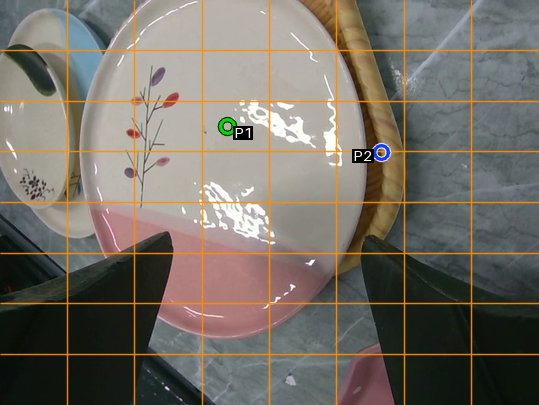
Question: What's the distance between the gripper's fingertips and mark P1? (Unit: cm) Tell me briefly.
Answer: I'd put it at 7.5 cm.

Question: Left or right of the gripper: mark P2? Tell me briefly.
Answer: I'm going with right.

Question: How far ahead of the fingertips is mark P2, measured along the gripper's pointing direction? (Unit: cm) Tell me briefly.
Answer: That'd be 3.4 cm.

